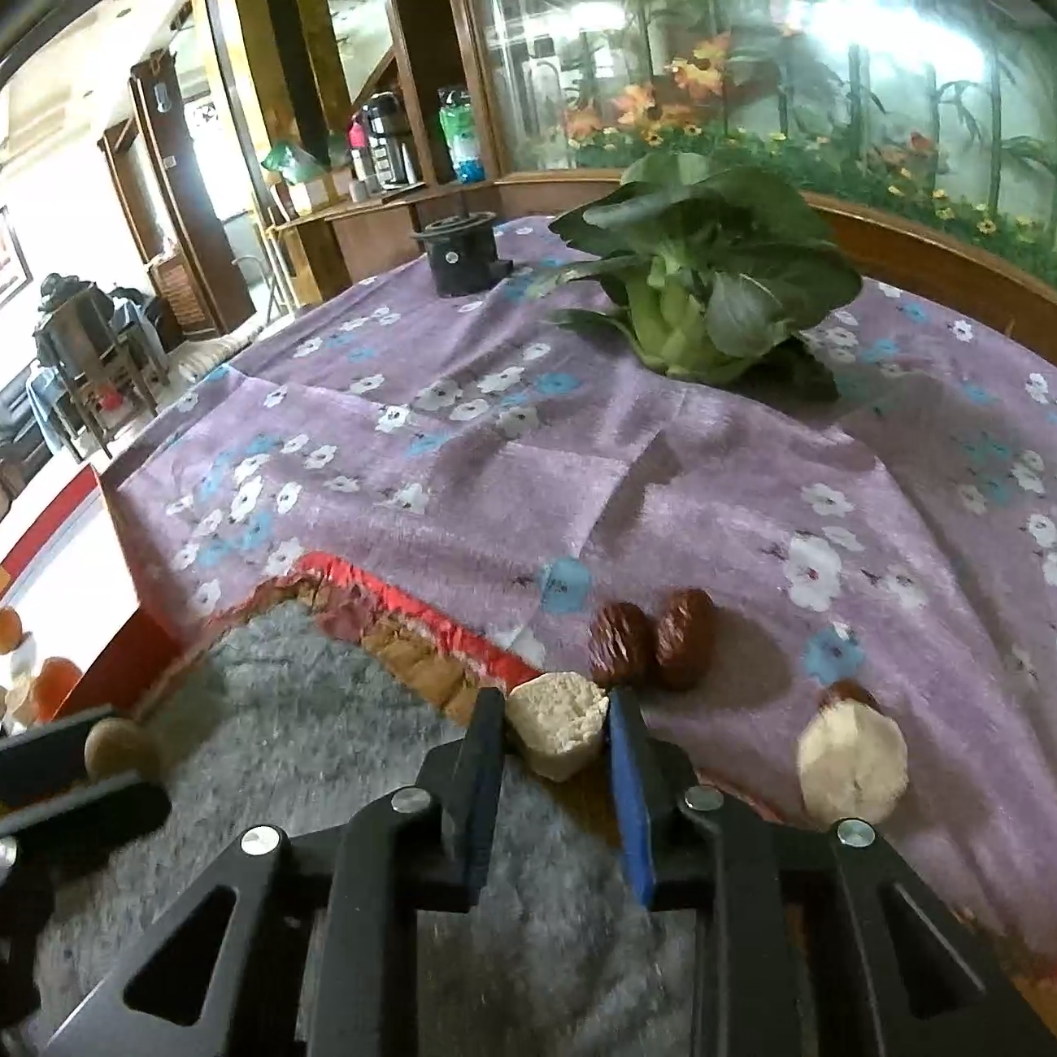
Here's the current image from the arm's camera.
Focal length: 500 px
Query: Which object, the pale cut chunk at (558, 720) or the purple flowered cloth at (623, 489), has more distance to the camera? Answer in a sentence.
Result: Between the purple flowered cloth at (623, 489) and the pale cut chunk at (558, 720), the one that lies farther from the camera is the purple flowered cloth.
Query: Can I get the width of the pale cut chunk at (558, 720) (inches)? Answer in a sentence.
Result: The pale cut chunk at (558, 720) is roughly 0.9 in across.
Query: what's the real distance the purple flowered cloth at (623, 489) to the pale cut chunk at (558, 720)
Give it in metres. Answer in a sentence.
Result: A straight line from the purple flowered cloth at (623, 489) to the pale cut chunk at (558, 720) would be 0.101 m long.
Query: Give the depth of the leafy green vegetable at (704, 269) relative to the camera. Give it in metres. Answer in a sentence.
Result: The depth of the leafy green vegetable at (704, 269) is 0.180 m.
